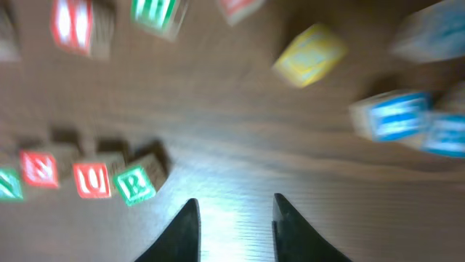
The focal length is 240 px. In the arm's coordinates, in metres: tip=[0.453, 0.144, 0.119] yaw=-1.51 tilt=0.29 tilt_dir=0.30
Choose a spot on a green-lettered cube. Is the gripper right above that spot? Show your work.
Green-lettered cube: pixel (11, 189)
Where the gripper would land: (240, 148)
Error right in the picture ≈ -0.205 m
Error up in the picture ≈ -0.036 m
Picture right, in the arm's axes = (cos(yaw), sin(yaw)) = (cos(-1.51), sin(-1.51)) = (0.061, -0.998)
Picture up, in the arm's axes = (-sin(yaw), cos(yaw)) = (0.998, 0.061)
Move = error right × picture right + error up × picture up = -0.205 × (0.061, -0.998) + (-0.036) × (0.998, 0.061) = (-0.048, 0.202) m
Target = tip + move = (0.453, 0.144) + (-0.048, 0.202) = (0.405, 0.346) m
Distance to move = √((-0.048)² + 0.202²) = 0.208 m
Lined up (within 0.02 m)? 0.208 ≥ 0.02, so no
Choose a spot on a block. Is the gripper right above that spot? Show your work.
Block: pixel (315, 51)
Where the gripper would land: (240, 148)
Error right in the picture ≈ 0.054 m
Error up in the picture ≈ 0.080 m
Picture right, in the arm's axes = (cos(yaw), sin(yaw)) = (cos(-1.51), sin(-1.51)) = (0.061, -0.998)
Picture up, in the arm's axes = (-sin(yaw), cos(yaw)) = (0.998, 0.061)
Move = error right × picture right + error up × picture up = 0.054 × (0.061, -0.998) + 0.080 × (0.998, 0.061) = (0.083, -0.049) m
Target = tip + move = (0.453, 0.144) + (0.083, -0.049) = (0.536, 0.095) m
Distance to move = √(0.083² + (-0.049)²) = 0.096 m
Lined up (within 0.02 m)? 0.096 ≥ 0.02, so no
